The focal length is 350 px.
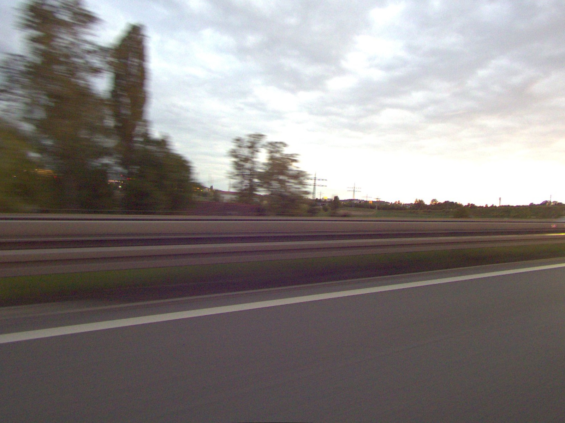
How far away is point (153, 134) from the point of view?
49630mm

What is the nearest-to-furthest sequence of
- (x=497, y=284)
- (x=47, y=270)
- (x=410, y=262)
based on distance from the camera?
1. (x=47, y=270)
2. (x=497, y=284)
3. (x=410, y=262)

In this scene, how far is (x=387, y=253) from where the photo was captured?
9679 mm

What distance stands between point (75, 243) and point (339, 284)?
581cm

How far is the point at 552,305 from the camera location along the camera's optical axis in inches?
231

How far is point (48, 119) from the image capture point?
138 feet

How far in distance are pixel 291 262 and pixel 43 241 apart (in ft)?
17.7

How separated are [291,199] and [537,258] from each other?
40.6 m

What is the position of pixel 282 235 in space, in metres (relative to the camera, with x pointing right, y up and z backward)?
(0.00, -0.68, -10.35)

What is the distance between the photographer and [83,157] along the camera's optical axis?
1712 inches

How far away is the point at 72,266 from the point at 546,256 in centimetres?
1386

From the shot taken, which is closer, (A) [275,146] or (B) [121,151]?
(B) [121,151]

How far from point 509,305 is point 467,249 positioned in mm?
5913

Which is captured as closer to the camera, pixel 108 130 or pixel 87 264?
pixel 87 264

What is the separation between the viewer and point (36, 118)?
51050mm

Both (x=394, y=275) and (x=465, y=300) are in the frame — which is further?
(x=394, y=275)

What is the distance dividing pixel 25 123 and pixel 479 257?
179ft

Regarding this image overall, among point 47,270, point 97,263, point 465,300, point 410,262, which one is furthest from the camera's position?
point 410,262

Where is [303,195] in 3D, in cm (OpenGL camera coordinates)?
(305, 234, -5193)

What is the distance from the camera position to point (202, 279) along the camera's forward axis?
665 centimetres

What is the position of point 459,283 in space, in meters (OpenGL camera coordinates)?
(3.77, -1.48, -7.48)

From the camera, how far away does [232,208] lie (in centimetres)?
5467

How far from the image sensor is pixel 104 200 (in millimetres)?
66043
